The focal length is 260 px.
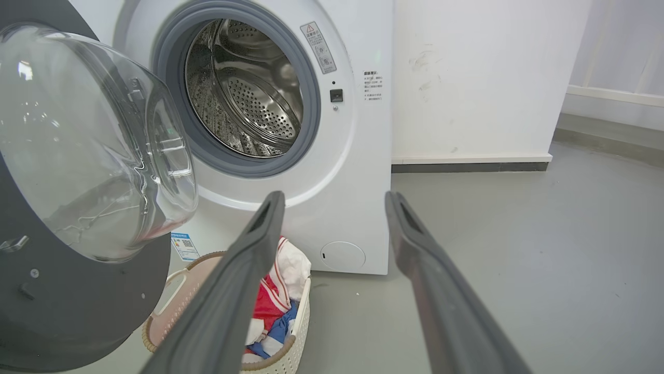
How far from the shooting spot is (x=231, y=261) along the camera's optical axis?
78 millimetres

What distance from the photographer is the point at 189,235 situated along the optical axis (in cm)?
69.7

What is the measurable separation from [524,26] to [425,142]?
0.484 meters

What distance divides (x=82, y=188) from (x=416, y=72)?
3.209 ft

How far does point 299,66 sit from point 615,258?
0.932 m

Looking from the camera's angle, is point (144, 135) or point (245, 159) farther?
point (245, 159)

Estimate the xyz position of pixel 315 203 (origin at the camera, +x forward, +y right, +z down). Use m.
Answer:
(0.565, -0.034, 0.044)

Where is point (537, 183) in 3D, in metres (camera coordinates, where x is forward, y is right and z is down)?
(0.966, 0.795, 0.001)

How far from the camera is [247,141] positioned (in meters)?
0.882

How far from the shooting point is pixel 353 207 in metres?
0.556

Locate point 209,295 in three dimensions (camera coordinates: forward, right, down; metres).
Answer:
(0.067, -0.032, 0.030)

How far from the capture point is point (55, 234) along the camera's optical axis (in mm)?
221

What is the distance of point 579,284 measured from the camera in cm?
59.5

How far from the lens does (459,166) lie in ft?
3.547

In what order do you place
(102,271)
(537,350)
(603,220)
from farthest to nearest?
(603,220) > (537,350) > (102,271)

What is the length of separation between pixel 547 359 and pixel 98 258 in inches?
29.45

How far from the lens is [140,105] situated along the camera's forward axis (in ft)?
0.941

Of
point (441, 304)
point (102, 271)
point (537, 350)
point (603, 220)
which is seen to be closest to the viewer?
point (441, 304)

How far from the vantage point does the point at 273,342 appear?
1.625 feet

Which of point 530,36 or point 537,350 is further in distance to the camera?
point 530,36

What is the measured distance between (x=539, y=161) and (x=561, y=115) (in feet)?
1.795

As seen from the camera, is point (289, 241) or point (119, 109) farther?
point (289, 241)

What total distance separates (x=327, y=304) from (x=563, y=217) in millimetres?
791
